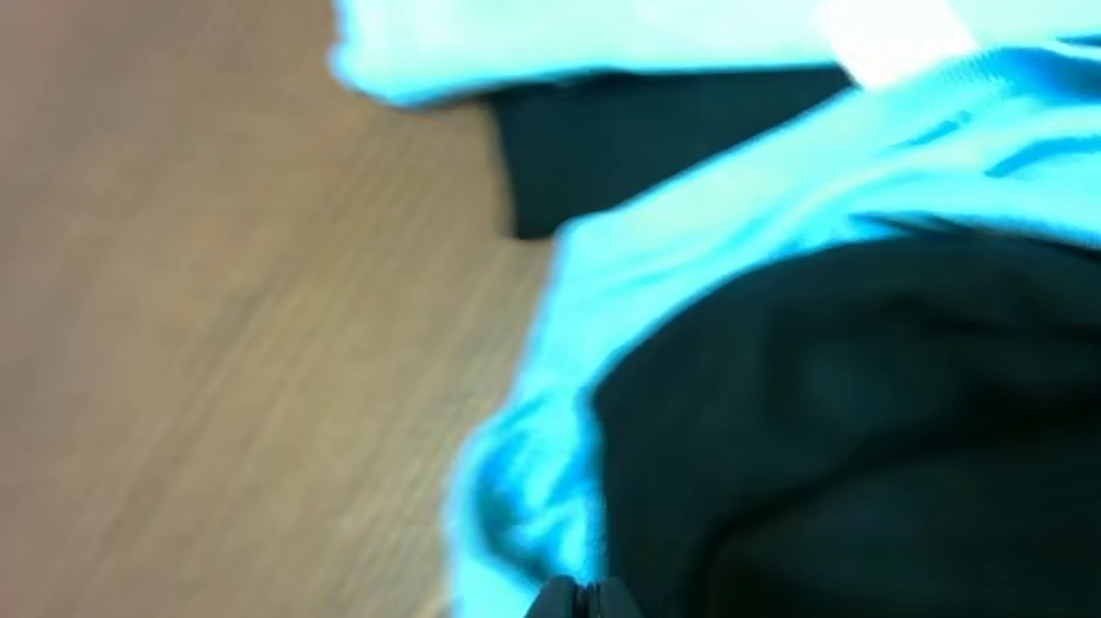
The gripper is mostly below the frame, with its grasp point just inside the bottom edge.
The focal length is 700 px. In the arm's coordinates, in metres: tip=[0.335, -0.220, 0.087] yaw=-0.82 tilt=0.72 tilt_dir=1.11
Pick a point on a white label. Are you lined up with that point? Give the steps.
White label: at (894, 29)
Where the gripper would land if lowered vertically: (680, 577)
Error right in the image ≈ 0.063 m
Error up in the image ≈ 0.147 m
Image right, in the arm's axes = (cos(yaw), sin(yaw)) = (cos(-0.82), sin(-0.82)) = (0.682, -0.731)
Image up, in the arm's axes = (-sin(yaw), cos(yaw)) = (0.731, 0.682)
Move = error right × image right + error up × image up = 0.063 × (0.682, -0.731) + 0.147 × (0.731, 0.682) = (0.150, 0.054) m
Goal = tip + move = (0.335, -0.220) + (0.150, 0.054) = (0.485, -0.166) m
Length of the move = √(0.150² + 0.054²) = 0.159 m
Lined up (within 0.02 m)? 0.159 ≥ 0.02, so no
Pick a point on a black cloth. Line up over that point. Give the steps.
Black cloth: at (601, 135)
Where the gripper would land if lowered vertically: (680, 577)
Error right in the image ≈ -0.023 m
Error up in the image ≈ 0.129 m
Image right, in the arm's axes = (cos(yaw), sin(yaw)) = (cos(-0.82), sin(-0.82)) = (0.682, -0.731)
Image up, in the arm's axes = (-sin(yaw), cos(yaw)) = (0.731, 0.682)
Move = error right × image right + error up × image up = -0.023 × (0.682, -0.731) + 0.129 × (0.731, 0.682) = (0.079, 0.105) m
Goal = tip + move = (0.335, -0.220) + (0.079, 0.105) = (0.414, -0.115) m
Length of the move = √(0.079² + 0.105²) = 0.131 m
Lined up before moving (within 0.02 m)? 0.131 ≥ 0.02, so no
